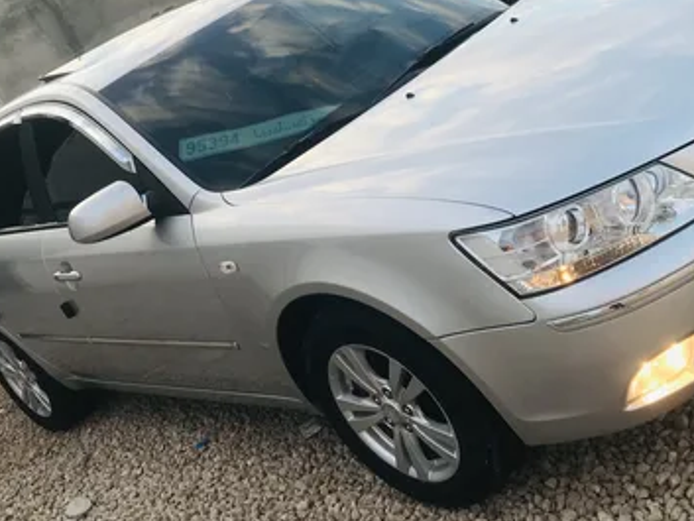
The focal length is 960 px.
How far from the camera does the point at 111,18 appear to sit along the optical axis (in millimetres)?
25012

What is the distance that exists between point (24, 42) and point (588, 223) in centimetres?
2432

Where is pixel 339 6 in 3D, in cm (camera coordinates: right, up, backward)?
(-3, 98, -367)

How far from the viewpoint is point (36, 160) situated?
387 centimetres

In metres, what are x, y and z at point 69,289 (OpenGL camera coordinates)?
(-1.08, -0.11, -3.77)

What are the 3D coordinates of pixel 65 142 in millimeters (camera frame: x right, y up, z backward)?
(-1057, 445, -3621)

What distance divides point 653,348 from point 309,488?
1.57 m

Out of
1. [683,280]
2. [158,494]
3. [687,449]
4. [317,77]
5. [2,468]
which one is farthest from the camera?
[2,468]

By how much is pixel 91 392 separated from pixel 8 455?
2.27 feet

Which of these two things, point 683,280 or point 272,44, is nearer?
point 683,280

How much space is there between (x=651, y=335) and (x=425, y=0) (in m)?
1.98

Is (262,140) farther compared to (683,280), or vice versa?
(262,140)

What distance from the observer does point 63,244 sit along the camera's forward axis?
370 cm

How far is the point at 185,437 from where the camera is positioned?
431cm

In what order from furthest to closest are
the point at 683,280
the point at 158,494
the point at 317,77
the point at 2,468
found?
the point at 2,468, the point at 158,494, the point at 317,77, the point at 683,280

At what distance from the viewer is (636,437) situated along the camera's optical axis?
2.86 m

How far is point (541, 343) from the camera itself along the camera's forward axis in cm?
228

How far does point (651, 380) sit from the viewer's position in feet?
7.60

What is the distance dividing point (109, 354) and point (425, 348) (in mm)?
1826

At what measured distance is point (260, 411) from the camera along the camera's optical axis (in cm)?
413

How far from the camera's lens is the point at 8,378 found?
5.21 m

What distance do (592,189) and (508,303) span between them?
333 mm

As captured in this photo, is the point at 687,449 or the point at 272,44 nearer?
the point at 687,449
